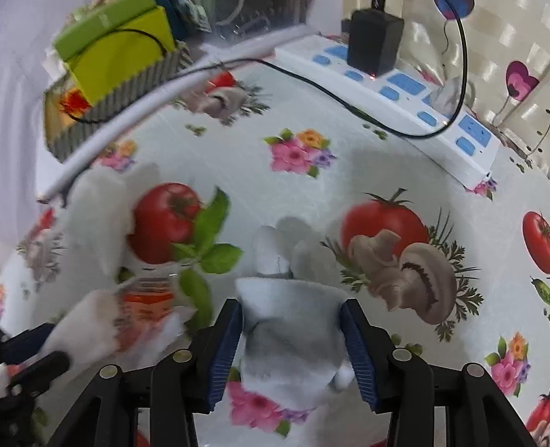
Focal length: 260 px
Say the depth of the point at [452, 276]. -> ~0.148 metres
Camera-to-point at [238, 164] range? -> ~0.201 metres
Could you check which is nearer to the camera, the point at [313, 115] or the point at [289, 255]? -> The point at [289, 255]
